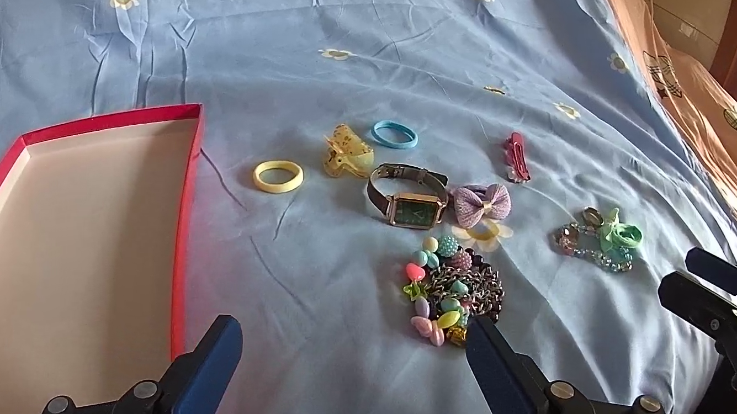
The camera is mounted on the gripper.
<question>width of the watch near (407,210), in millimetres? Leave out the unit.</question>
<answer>56</answer>
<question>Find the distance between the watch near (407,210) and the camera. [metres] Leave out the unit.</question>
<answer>0.223</answer>
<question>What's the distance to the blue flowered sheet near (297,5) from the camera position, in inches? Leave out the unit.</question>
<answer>16.6</answer>
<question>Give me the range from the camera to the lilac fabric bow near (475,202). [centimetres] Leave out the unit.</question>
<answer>23.3</answer>
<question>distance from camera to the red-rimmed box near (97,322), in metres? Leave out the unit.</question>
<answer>0.151</answer>
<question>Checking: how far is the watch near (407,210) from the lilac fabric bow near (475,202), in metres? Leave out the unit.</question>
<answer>0.053</answer>
